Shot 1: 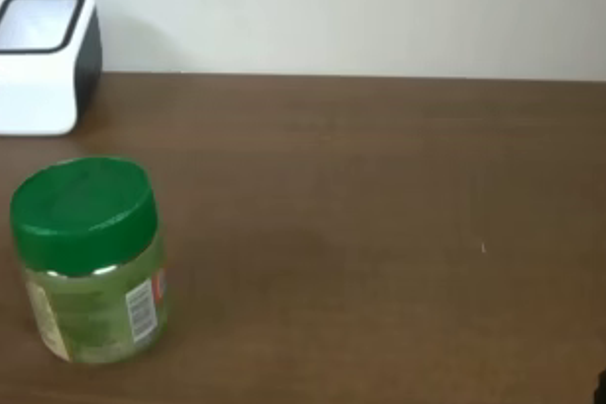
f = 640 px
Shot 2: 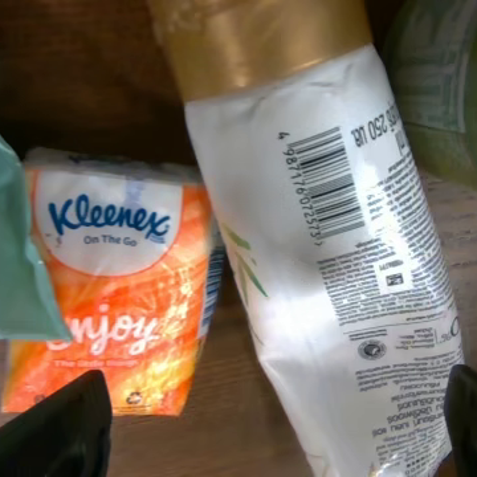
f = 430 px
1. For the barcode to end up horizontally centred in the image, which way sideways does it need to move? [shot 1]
Right
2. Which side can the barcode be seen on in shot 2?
Right
